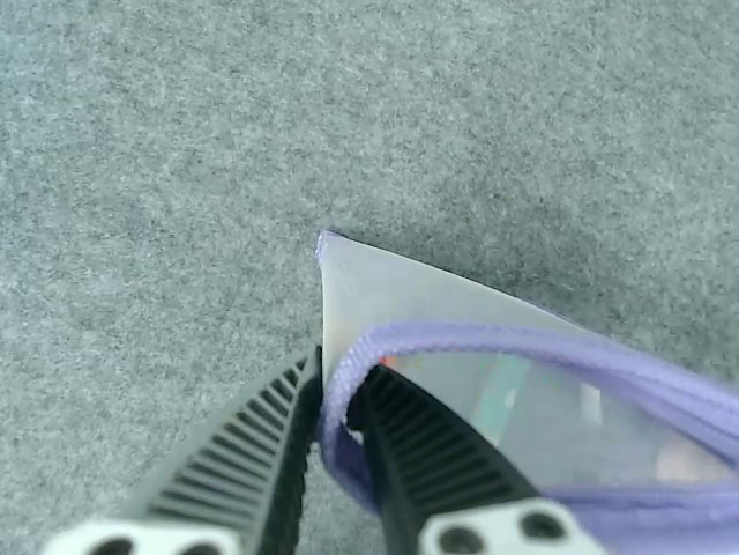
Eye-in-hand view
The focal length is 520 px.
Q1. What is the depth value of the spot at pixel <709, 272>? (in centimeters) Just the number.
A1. 33.9

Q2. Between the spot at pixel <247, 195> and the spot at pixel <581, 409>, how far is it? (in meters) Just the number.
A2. 0.219

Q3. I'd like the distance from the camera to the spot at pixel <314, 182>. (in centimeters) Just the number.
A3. 30.3

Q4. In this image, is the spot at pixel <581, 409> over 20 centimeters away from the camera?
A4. Yep

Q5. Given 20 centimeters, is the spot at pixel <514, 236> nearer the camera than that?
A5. Nope

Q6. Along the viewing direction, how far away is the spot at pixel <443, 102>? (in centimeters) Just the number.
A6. 32.1

